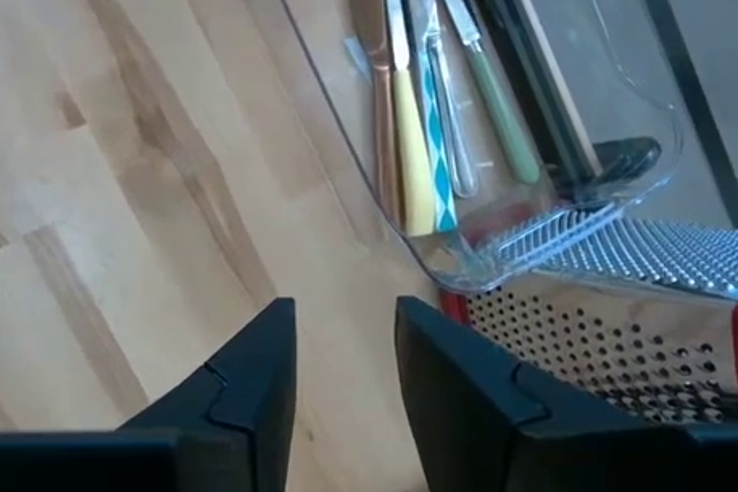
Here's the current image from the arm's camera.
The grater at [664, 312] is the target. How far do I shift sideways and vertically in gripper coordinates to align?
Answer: 0.132 m right; 0.045 m down
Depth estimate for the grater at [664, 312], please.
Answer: 0.206 m
